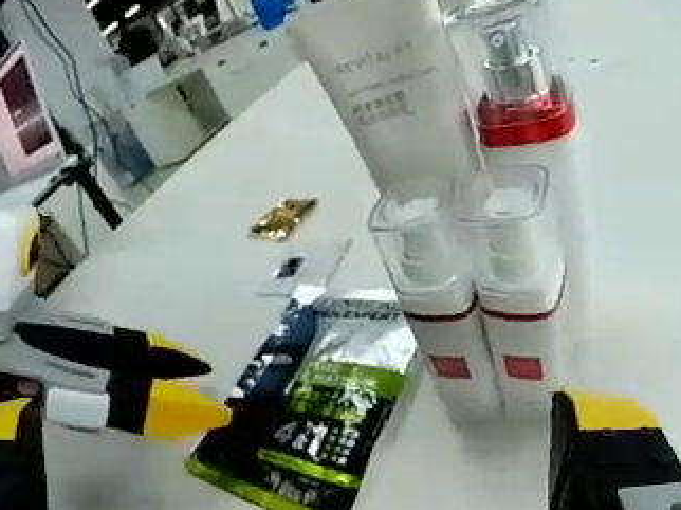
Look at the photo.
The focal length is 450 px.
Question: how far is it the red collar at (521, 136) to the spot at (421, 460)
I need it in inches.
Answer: 6.0 inches

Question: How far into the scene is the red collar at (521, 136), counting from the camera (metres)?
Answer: 0.147 metres

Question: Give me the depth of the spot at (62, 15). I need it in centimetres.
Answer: 338.8 centimetres

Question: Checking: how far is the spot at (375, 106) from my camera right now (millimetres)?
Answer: 169 millimetres

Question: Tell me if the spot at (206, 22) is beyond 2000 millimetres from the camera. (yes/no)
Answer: yes

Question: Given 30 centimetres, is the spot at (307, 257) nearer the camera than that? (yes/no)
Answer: no

